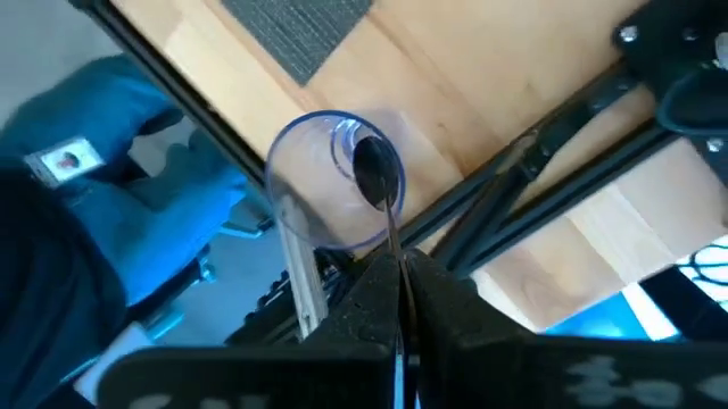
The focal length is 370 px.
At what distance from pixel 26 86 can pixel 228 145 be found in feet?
4.112

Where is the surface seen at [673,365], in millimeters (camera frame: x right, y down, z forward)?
(30, 16, 35)

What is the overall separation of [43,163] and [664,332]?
979 mm

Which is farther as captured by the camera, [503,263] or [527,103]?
[503,263]

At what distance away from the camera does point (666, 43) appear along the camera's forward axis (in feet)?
0.806

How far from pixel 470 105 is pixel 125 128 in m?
0.762

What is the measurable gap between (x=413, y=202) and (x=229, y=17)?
246mm

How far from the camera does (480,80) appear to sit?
0.995ft

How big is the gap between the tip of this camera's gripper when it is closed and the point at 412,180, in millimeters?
245

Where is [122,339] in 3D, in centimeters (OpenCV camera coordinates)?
(-49.1, 27.9, 74.5)

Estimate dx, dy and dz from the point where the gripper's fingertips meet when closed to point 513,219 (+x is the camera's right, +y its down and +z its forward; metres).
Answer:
(0.118, -0.003, 0.206)

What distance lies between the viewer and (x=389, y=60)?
0.318 m

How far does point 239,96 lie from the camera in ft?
1.210

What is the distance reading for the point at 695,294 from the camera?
12.64 inches

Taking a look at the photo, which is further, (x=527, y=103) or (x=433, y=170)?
(x=433, y=170)

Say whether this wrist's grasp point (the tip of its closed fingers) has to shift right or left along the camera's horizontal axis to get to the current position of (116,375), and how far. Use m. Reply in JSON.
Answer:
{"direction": "left", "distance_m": 0.035}

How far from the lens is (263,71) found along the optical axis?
0.352 meters

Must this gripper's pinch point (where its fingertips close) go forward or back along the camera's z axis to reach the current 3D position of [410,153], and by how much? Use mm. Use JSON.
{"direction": "forward", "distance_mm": 232}

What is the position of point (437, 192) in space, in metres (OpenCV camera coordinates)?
(0.069, -0.009, 0.346)

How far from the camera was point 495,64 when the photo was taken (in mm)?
297

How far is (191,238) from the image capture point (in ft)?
2.740

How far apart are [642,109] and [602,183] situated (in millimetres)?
61

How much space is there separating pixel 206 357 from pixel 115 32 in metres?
0.461

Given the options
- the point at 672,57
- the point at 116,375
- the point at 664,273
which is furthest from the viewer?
the point at 664,273

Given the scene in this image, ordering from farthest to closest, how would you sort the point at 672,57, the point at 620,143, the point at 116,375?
the point at 620,143 → the point at 672,57 → the point at 116,375

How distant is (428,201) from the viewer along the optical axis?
13.80 inches

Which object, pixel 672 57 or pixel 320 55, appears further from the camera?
pixel 320 55
